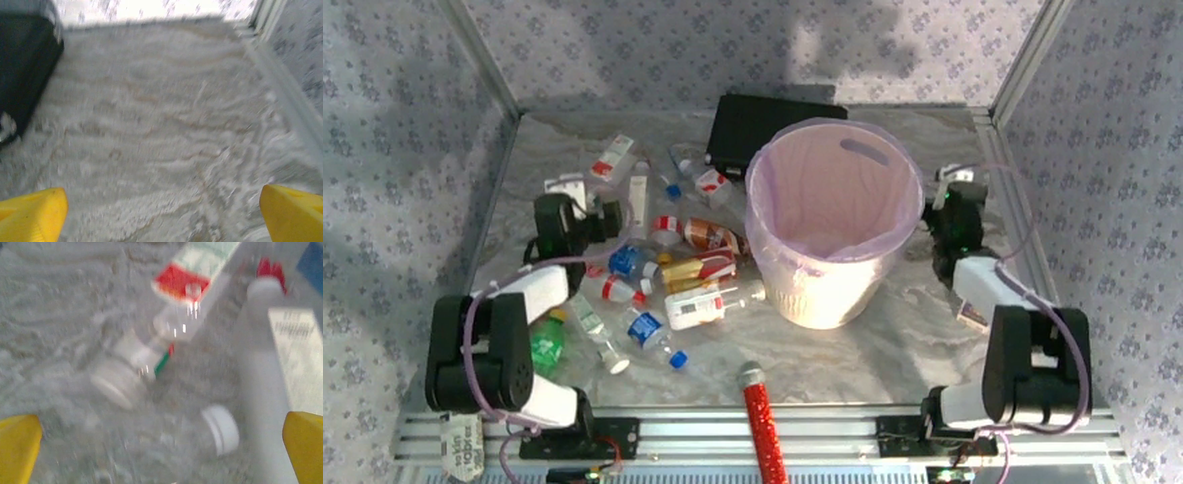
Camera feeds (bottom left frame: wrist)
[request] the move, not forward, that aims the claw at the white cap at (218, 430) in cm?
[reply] right by 3.9 centimetres, down by 5.3 centimetres
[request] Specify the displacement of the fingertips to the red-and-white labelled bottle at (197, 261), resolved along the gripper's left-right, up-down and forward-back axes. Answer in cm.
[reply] right by 3.2 centimetres, up by 3.9 centimetres, forward by 14.9 centimetres
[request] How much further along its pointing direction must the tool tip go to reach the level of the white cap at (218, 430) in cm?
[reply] about 4.8 centimetres
